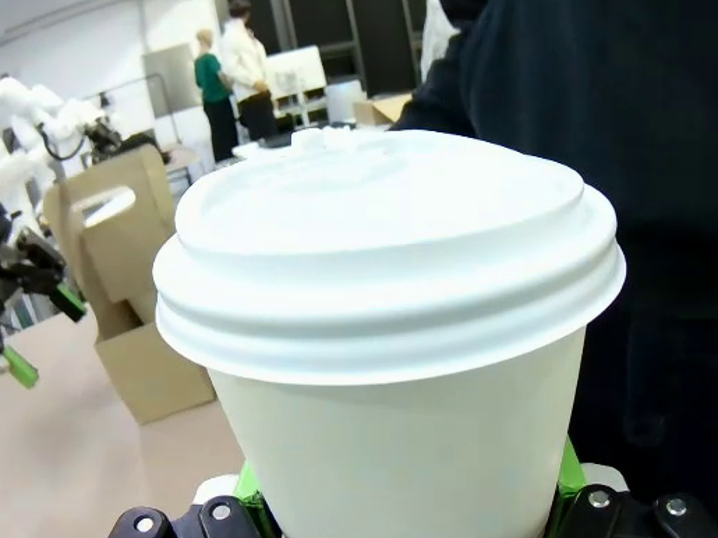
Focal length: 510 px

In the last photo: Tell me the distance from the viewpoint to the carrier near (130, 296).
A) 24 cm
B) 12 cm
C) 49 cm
C
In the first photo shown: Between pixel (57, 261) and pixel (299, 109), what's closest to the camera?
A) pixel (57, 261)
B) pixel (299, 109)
A
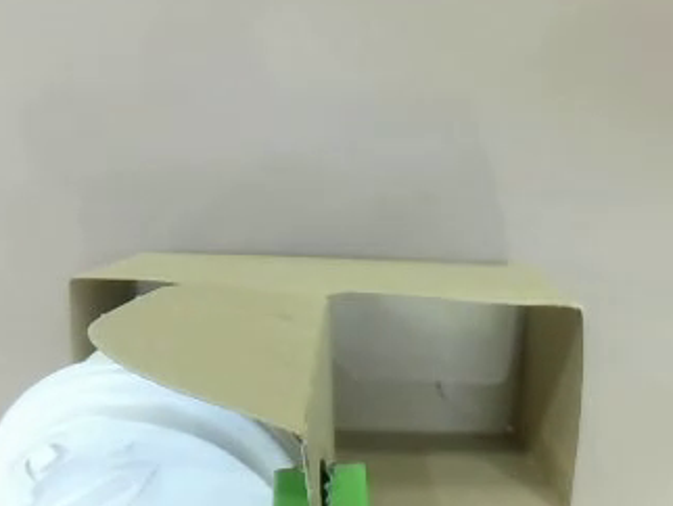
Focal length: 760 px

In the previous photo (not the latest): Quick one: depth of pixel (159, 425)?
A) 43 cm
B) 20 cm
A
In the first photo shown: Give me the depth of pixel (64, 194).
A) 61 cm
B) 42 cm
B
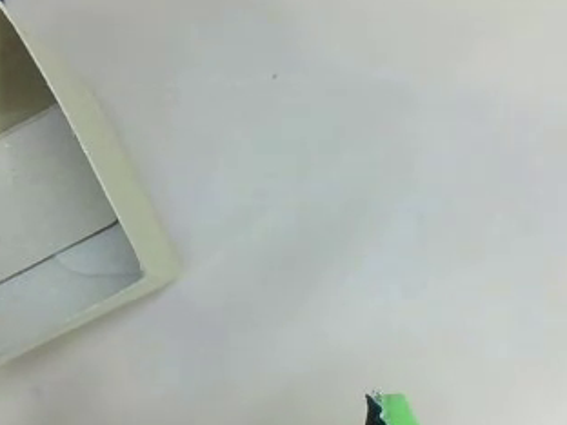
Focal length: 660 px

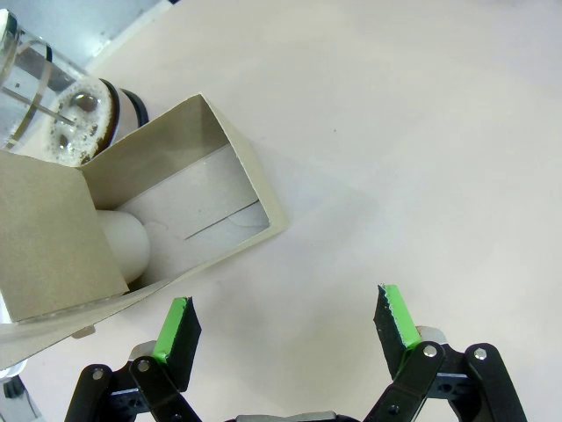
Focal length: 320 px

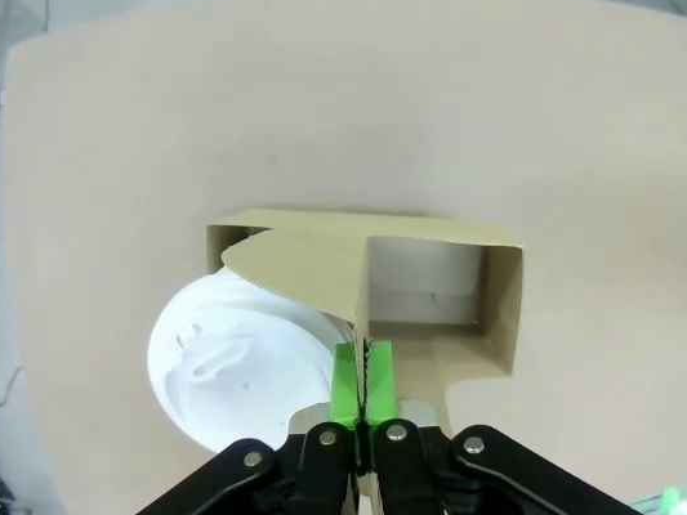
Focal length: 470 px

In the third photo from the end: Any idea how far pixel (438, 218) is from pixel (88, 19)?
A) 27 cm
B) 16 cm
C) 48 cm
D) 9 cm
B
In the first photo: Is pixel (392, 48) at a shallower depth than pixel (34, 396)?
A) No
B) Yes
A
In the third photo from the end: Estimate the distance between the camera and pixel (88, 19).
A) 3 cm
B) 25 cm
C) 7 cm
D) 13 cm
B
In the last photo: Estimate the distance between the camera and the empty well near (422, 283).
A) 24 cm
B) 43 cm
B
